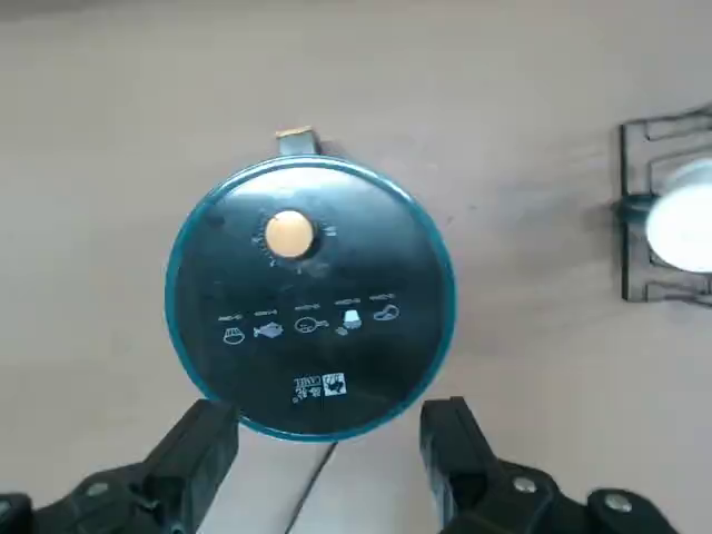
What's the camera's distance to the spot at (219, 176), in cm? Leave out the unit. 55.4
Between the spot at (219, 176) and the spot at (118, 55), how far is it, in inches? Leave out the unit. 7.7
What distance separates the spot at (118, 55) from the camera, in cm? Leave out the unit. 53.8
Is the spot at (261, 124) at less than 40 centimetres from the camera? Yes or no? no
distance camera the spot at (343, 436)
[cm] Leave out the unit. 31.9
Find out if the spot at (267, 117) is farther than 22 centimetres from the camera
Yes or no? yes
